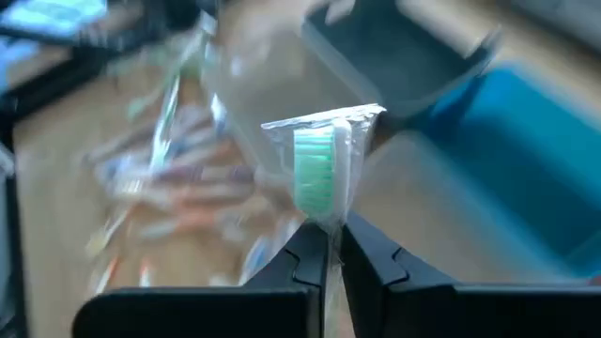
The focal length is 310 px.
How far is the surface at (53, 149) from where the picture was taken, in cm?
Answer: ~46.9 cm.
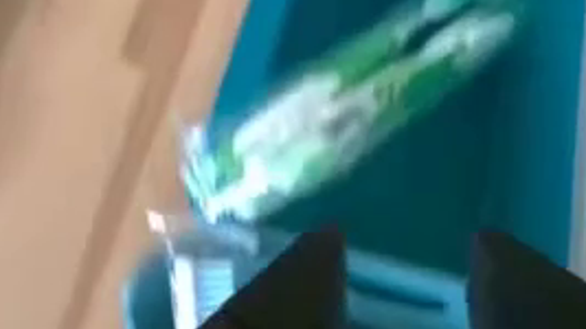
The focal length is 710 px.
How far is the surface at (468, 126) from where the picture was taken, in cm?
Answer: ~31.2 cm.
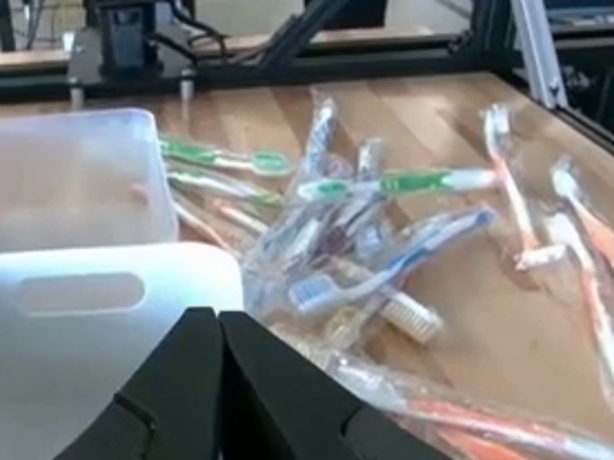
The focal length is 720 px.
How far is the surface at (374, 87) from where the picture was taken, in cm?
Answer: ~73.5 cm.
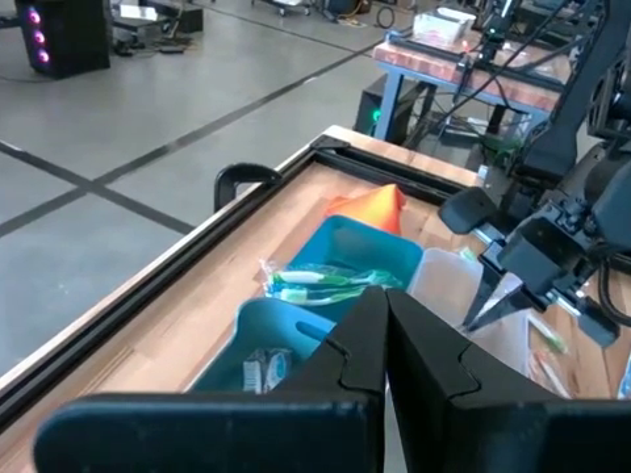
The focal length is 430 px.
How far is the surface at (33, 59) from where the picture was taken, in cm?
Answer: ~301.0 cm.
